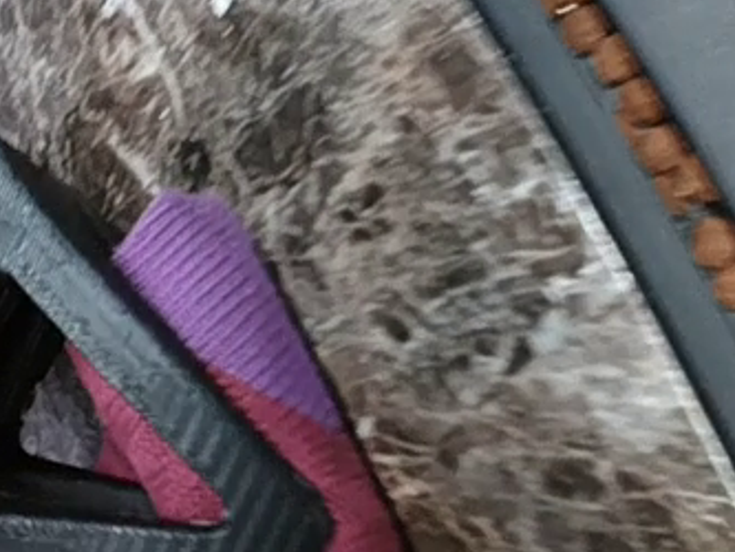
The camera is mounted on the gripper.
* **camera-to-surface at <104, 109> distance (cm):** 16.0
* **the surface at <416, 171> camera depth (cm):** 12.9
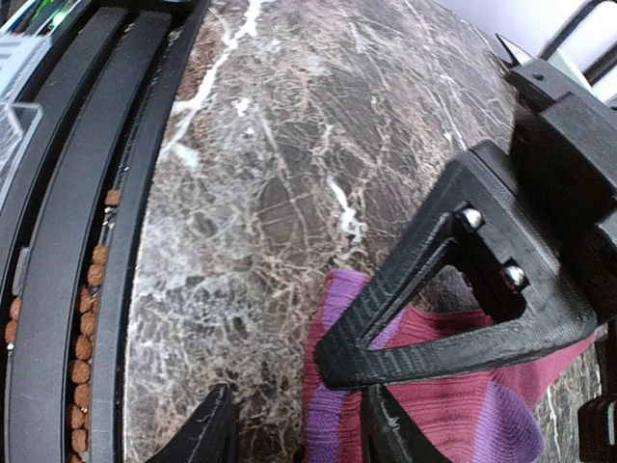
* **camera-to-surface at <235, 399> distance (cm):** 9.8
* **the surface at <286, 174> camera depth (cm):** 14.3
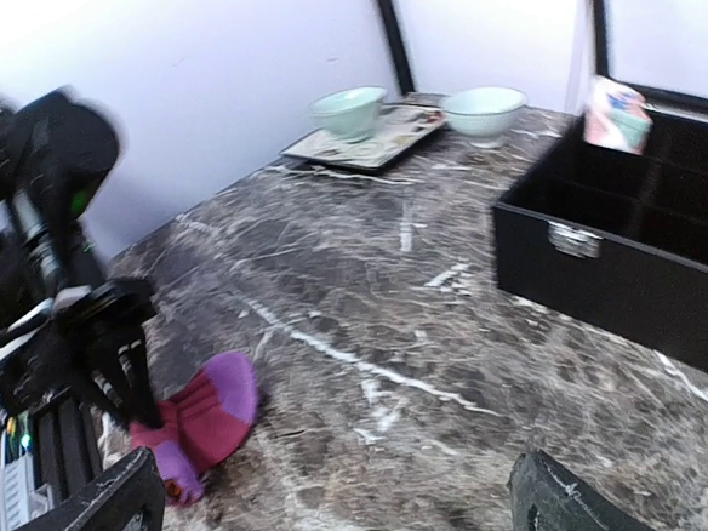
* **camera-to-surface at <264, 133> distance (cm):** 69.0
* **the surface at <295, 159> camera depth (cm):** 63.7
